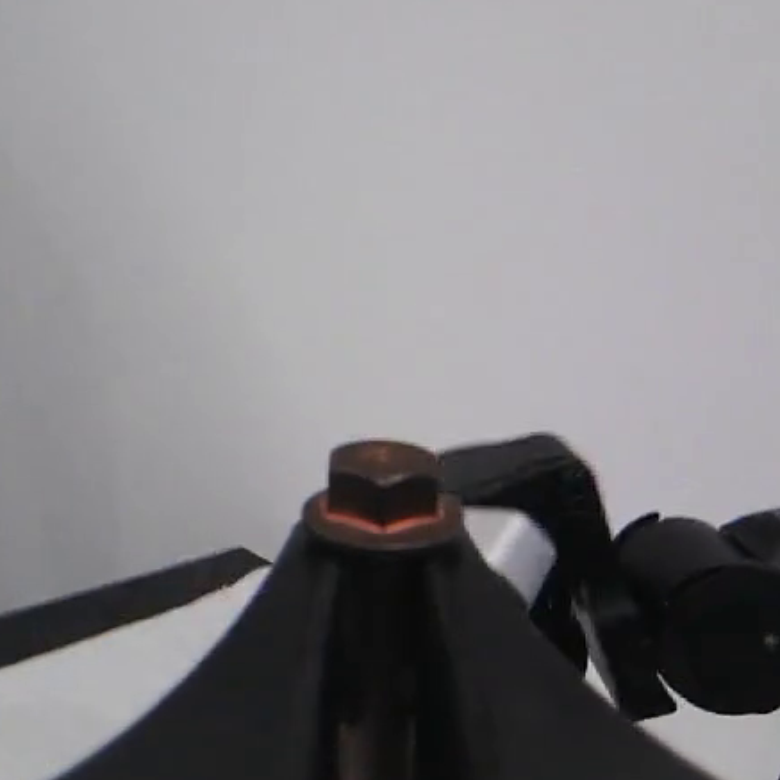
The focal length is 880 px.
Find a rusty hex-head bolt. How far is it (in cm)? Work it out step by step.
Position in the image: (384, 482)
Opposite edges: (329, 483), (439, 483)
Span in pixels = 439 − 329 = 110 px
Physical span ≈ 1.4 cm
Distance from the camera = focal length × physical span / span in pixels = 880 × 1.4 / 110 = 11.2 cm
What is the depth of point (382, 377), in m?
0.873
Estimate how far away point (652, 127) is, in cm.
71.8
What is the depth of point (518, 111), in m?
0.776
